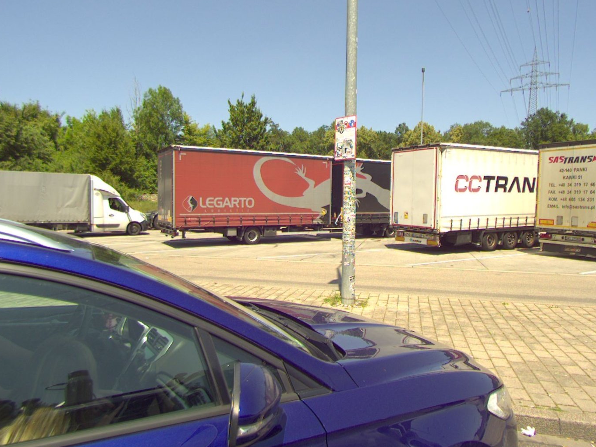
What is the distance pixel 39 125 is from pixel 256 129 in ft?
71.1

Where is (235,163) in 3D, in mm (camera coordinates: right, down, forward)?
(-2671, -2488, 18510)

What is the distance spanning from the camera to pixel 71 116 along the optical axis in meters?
44.2

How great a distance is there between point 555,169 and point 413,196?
507 centimetres

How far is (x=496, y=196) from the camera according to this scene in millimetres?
17674

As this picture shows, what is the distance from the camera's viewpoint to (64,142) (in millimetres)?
42938

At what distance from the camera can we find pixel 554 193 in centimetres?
1586

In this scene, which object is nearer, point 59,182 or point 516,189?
point 516,189

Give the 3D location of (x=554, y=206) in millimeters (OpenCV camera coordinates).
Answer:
(9358, -600, 15877)

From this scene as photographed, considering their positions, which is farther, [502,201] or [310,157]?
[310,157]

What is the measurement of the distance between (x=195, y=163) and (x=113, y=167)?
22.4 meters

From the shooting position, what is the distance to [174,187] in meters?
17.3

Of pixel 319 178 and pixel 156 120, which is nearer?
pixel 319 178

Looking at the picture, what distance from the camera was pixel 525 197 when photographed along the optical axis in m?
18.7

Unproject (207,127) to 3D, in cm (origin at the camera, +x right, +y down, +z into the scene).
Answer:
(-953, -963, 4501)

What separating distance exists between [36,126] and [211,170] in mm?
29934

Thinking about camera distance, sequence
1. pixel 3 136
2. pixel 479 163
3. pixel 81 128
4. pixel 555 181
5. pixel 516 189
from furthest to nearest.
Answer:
pixel 81 128 > pixel 3 136 > pixel 516 189 > pixel 479 163 > pixel 555 181

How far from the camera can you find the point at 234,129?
43.1 m

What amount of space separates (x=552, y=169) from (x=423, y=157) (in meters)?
4.63

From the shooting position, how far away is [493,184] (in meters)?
17.6

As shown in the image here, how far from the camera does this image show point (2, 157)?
3627 centimetres

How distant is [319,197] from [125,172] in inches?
901

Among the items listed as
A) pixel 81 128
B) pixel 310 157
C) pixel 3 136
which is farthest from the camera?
pixel 81 128
